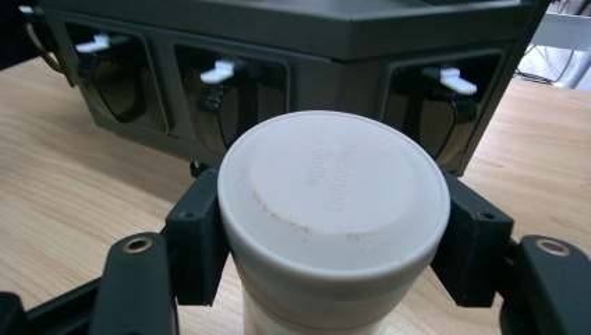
Q1. Estimate the true distance between pixel (266, 175) and pixel (154, 180). Report lengths in centimeters. Tell me briefly.
A1. From pixel (266, 175) to pixel (154, 180) it is 20.3 cm.

Q2. Where in the image do you see a white lid, and how far from the camera (in centimeters)? Write can't see it for anything that's not in the picture.
A2. (333, 194), 7.2 cm

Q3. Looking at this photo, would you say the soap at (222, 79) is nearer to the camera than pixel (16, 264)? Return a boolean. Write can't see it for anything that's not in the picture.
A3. can't see it

Q4. Do you think pixel (554, 147) or pixel (301, 43) is closer to the camera? Answer in a sentence.
A4. In the depth comparison of pixel (554, 147) and pixel (301, 43), the closer one is pixel (301, 43).

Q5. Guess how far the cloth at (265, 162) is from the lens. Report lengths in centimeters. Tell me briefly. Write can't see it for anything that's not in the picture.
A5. can't see it

